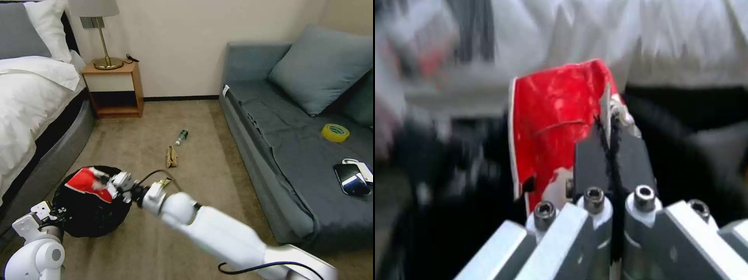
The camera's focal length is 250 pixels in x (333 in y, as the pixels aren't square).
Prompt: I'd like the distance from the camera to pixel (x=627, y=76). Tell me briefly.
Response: About 618 millimeters from the camera.

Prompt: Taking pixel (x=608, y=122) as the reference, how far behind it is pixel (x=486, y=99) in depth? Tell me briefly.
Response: My estimate is 387 millimeters.

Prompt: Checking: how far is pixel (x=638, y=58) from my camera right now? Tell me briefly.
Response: Estimated at 621 millimeters.

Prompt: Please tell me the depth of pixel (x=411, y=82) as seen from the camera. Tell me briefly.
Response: Roughly 461 millimeters from the viewpoint.

